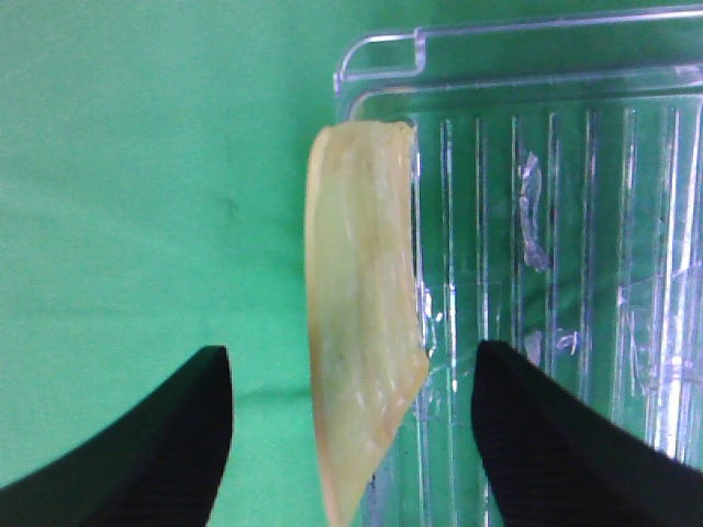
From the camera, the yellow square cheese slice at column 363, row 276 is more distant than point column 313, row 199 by 3 cm.
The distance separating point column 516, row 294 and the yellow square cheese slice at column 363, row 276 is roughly 7 cm.
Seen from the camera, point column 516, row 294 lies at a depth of 18 cm.
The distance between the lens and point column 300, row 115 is 18 cm.
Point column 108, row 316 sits 20 cm from the camera.
